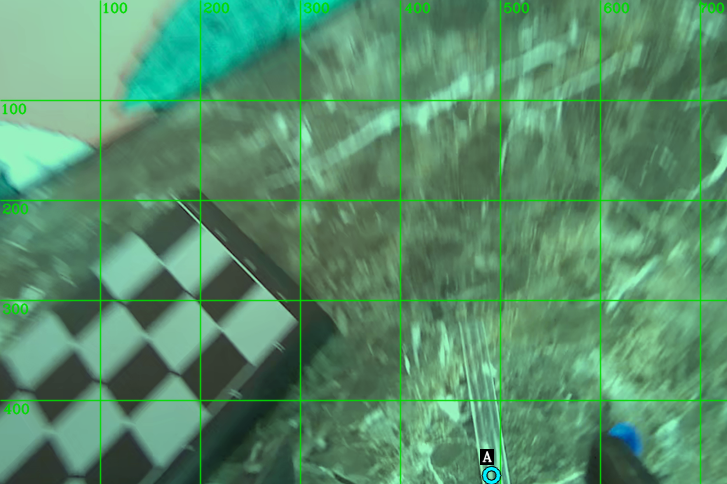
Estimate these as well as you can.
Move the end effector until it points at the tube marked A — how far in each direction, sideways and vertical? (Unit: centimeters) Move 3.3 cm to the right and 16.1 cm down to align with the tube marked A.
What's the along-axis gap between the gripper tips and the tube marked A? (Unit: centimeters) 10.4 cm forward.
